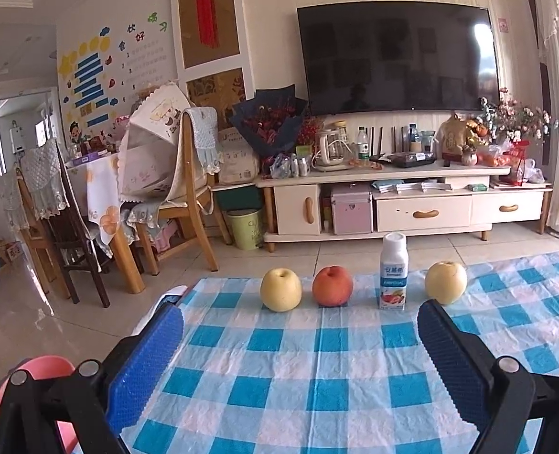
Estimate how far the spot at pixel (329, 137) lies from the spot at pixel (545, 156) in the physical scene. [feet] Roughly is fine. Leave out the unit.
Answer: 5
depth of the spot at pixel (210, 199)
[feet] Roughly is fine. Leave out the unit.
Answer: 6
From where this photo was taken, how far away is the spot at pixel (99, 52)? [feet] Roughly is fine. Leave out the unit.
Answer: 6
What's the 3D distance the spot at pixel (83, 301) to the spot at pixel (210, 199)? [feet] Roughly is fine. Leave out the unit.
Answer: 4
